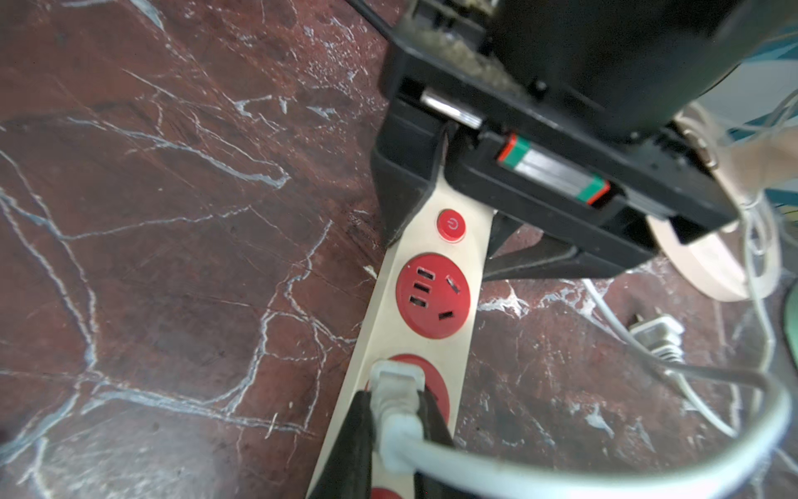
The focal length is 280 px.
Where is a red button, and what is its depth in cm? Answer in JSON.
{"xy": [450, 223], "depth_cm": 13.9}
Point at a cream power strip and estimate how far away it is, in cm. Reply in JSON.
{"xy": [380, 327], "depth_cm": 11.9}
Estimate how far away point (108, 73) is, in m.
0.133
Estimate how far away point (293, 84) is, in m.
0.168
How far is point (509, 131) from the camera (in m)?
0.069
